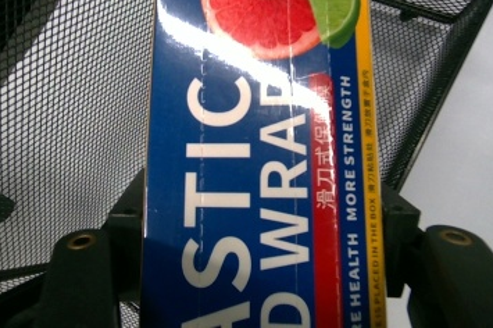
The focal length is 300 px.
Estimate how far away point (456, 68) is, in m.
0.161
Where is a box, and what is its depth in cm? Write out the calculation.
Position in the image: (257, 167)
Endpoints: (147, 161), (377, 161)
Size in pixels = 377 - 147 = 230 px
Actual size ≈ 4.4 cm
Distance = focal length * actual size / size in pixels = 300 * 4.4 / 230 = 5.7 cm
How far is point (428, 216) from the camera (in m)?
0.205
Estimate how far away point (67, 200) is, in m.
0.266
